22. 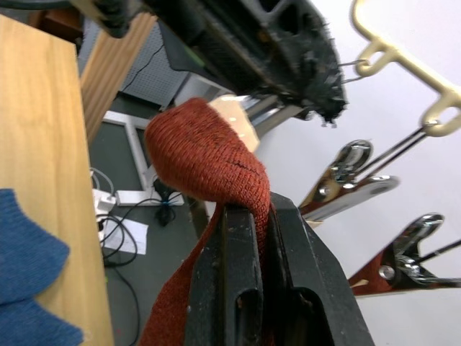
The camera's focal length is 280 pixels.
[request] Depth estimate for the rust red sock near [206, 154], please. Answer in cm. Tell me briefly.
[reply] It's roughly 8.2 cm from the lens.
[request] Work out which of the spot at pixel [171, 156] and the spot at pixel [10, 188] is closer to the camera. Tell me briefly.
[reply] It's the spot at pixel [171, 156].
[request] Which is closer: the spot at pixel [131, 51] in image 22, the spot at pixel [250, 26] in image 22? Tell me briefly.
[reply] It's the spot at pixel [250, 26] in image 22.
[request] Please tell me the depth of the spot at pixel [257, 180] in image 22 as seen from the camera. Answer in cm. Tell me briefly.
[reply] Roughly 8.0 cm.
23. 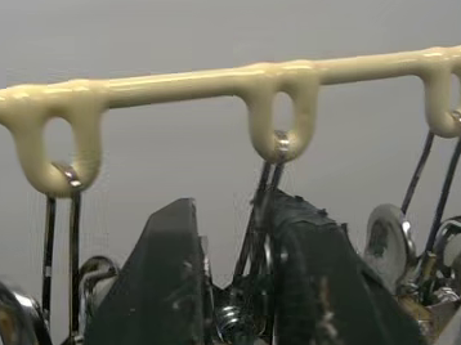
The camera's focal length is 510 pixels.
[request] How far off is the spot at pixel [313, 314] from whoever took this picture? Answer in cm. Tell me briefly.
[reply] Depth: 6.8 cm.
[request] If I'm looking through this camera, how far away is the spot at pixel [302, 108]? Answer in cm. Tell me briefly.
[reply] 11.5 cm or so.
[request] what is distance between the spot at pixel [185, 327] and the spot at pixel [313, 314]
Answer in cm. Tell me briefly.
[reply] Just about 1.7 cm.
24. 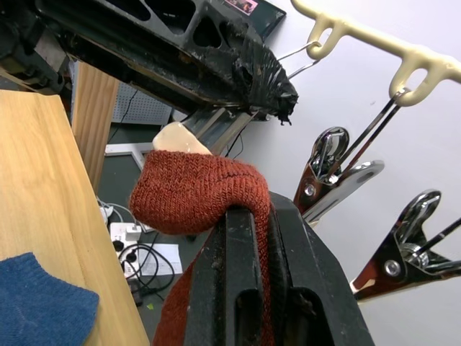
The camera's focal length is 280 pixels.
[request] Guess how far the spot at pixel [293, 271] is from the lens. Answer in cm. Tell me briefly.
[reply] 6.1 cm from the camera.
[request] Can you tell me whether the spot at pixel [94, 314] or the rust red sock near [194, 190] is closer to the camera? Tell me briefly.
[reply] Looks like the rust red sock near [194, 190].
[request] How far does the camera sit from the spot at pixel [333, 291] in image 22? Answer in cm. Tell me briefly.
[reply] 5.9 cm from the camera.
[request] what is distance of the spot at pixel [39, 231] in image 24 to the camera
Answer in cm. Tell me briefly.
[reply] 26.9 cm.
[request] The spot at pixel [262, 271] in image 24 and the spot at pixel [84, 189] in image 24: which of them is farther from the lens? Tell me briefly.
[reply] Farther: the spot at pixel [84, 189] in image 24
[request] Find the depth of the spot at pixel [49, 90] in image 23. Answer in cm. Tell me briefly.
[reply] About 10.1 cm from the camera.
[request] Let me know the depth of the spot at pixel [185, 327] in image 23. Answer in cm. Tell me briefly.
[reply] It's 6.2 cm away.
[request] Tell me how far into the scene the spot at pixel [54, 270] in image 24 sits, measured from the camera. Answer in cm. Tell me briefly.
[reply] The depth is 24.7 cm.
